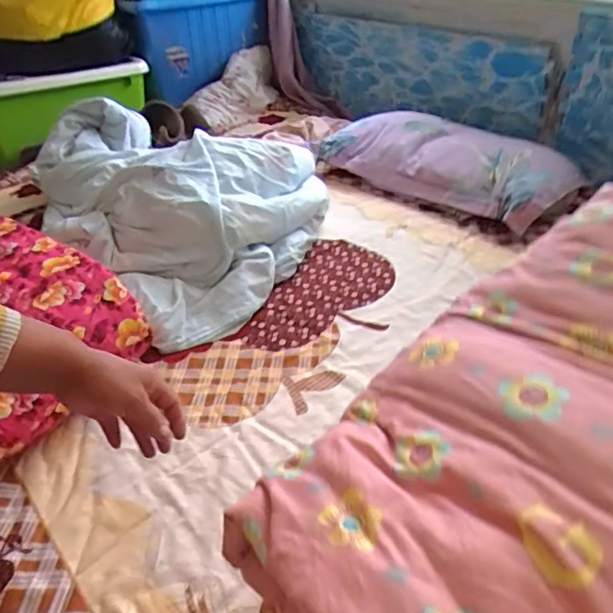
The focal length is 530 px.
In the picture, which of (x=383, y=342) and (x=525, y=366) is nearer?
(x=525, y=366)

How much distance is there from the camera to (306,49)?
199.6cm

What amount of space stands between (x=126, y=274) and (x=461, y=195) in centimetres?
86.2

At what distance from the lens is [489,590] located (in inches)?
13.86

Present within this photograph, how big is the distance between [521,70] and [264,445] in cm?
150.7

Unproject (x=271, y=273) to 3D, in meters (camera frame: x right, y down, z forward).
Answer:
(-0.074, -0.071, 1.135)

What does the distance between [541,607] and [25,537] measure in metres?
0.684

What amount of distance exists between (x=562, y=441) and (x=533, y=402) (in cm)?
4.2

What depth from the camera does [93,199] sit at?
130.3 centimetres

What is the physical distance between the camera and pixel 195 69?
195.3cm

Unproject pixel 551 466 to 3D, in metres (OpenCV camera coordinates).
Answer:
(0.184, 0.120, 0.398)

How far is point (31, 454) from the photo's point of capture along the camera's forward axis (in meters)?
0.843

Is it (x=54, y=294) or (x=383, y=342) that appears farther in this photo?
(x=383, y=342)

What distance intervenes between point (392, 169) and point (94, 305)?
0.876 meters

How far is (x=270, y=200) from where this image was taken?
1180mm

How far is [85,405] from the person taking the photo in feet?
1.756

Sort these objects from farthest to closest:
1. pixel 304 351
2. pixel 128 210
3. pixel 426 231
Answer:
pixel 426 231 > pixel 128 210 > pixel 304 351

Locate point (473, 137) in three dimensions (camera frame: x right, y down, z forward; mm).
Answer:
(483, -490, 1532)

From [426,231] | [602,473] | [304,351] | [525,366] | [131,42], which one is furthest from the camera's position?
[131,42]

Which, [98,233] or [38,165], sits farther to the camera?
[38,165]

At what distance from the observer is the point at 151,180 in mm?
1143

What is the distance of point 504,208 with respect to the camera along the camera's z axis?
52.65 inches

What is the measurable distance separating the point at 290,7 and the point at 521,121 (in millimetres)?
919
